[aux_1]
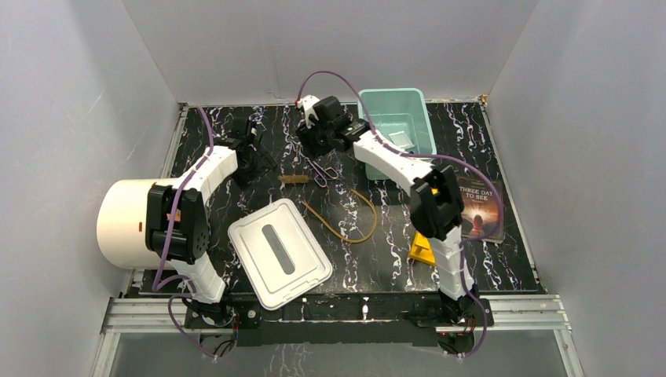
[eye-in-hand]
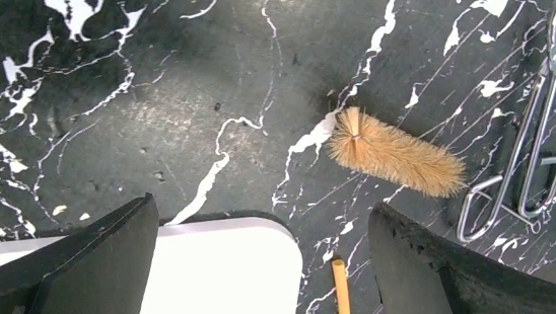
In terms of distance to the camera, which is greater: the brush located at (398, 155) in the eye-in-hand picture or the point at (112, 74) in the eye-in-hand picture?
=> The brush located at (398, 155) in the eye-in-hand picture
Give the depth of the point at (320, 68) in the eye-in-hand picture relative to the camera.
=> 20.3cm
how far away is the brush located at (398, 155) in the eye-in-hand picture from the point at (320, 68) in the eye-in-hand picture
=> 5.6cm
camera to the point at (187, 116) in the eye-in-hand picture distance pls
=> 19.6cm
